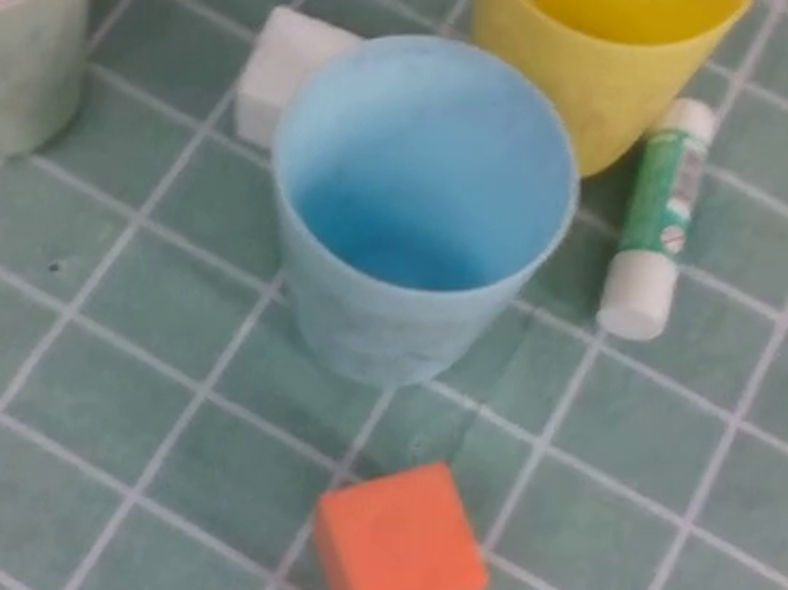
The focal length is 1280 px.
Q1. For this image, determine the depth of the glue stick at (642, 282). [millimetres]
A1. 403 millimetres

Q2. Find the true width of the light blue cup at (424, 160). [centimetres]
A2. 9.1 centimetres

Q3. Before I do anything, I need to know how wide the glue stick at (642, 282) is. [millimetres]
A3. 18 millimetres

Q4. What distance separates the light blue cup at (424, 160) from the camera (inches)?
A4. 15.1 inches

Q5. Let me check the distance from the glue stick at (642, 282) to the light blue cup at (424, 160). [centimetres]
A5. 8.0 centimetres

